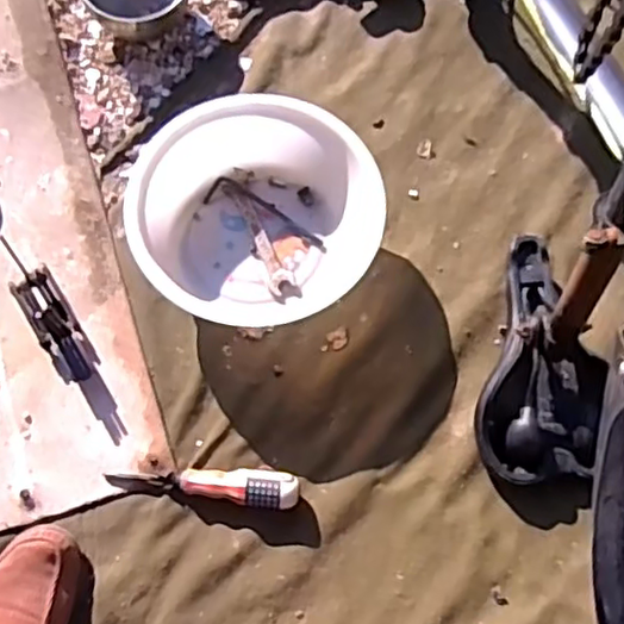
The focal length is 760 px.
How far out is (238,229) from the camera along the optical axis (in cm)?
83.3

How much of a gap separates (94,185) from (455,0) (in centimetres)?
46.4

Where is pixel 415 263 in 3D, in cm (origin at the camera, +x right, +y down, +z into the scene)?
(10.8, -4.9, 83.1)

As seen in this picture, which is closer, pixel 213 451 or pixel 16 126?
pixel 213 451

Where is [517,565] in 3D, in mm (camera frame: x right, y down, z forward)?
(198, 245, 727)

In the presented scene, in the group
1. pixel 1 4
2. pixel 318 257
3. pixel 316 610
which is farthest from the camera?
pixel 1 4

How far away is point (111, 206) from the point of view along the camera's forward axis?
848 millimetres

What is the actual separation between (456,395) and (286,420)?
176 millimetres

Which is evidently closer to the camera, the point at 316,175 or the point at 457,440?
the point at 457,440

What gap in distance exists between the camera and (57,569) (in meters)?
0.673

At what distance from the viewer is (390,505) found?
2.432 ft

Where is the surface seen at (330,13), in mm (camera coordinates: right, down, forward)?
(19, -344, 940)

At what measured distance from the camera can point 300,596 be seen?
2.337 ft

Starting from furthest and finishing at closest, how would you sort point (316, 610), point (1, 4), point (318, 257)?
point (1, 4)
point (318, 257)
point (316, 610)

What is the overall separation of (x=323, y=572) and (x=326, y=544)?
27 millimetres

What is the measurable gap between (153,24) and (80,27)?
3.50 inches

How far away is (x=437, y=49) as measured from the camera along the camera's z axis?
92.8 centimetres

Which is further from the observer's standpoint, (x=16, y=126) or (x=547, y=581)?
(x=16, y=126)

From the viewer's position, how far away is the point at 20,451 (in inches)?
29.21

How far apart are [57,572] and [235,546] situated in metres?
0.172

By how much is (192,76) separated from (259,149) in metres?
0.133

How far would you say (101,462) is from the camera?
0.742 m

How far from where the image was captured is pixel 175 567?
71.2 cm
